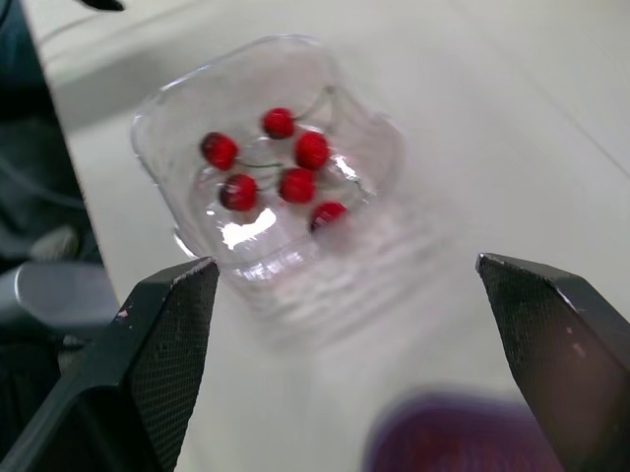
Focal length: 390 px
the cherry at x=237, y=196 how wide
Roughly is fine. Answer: approx. 27mm
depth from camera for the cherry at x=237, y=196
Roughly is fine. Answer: approx. 288mm
